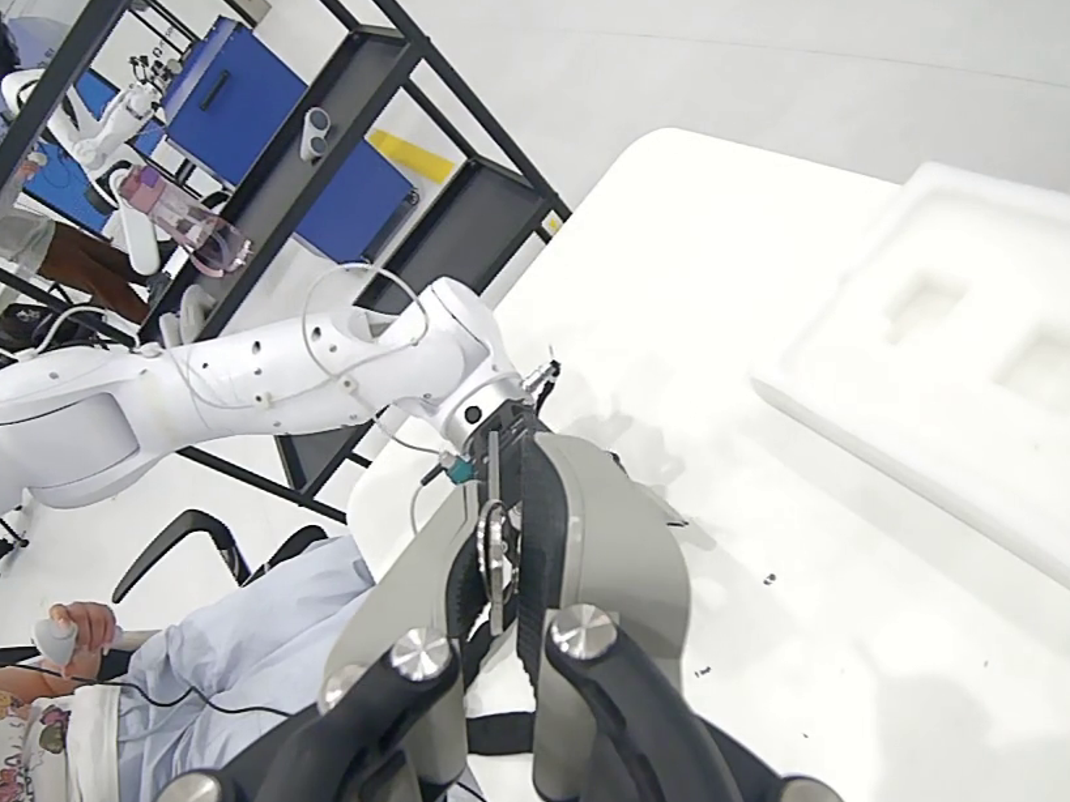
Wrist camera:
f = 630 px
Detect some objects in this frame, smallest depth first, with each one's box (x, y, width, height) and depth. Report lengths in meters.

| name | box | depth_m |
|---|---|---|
| clear plastic bottle | [116, 163, 135, 115] | 1.065 |
| blue cabinet | [163, 18, 249, 245] | 1.841 |

